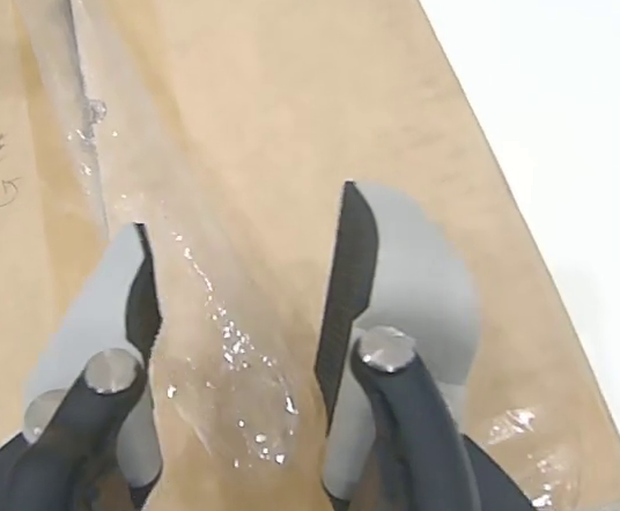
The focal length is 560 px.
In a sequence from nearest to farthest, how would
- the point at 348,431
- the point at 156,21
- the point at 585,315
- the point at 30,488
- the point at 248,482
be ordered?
the point at 30,488, the point at 348,431, the point at 248,482, the point at 156,21, the point at 585,315

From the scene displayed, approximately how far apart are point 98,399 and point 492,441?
0.108 meters

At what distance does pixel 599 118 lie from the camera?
0.321 metres

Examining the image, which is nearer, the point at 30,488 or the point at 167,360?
the point at 30,488

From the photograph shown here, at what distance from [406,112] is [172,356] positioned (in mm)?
104

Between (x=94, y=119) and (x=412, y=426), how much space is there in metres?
0.167

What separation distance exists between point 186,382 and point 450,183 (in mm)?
97

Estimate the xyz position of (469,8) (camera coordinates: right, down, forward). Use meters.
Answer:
(0.103, -0.158, 0.357)

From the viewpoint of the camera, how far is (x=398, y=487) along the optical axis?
73mm

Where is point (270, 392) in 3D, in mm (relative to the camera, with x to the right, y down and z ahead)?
(-12, 39, 161)

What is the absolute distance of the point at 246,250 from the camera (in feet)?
0.570

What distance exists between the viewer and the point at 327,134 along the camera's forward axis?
0.179 m

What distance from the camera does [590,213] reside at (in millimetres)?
313

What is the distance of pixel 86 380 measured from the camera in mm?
82

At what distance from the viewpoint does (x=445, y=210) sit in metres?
0.167

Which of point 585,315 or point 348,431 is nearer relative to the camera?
point 348,431

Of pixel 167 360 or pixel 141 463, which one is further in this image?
pixel 167 360

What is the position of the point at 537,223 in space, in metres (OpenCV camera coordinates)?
(0.125, -0.016, 0.319)

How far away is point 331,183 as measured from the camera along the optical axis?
0.175 metres

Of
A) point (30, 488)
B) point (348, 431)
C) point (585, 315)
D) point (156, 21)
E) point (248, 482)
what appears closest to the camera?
point (30, 488)

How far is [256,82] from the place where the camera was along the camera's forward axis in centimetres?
18.9

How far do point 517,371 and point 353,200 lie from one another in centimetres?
7.6

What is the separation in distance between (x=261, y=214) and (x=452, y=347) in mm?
95
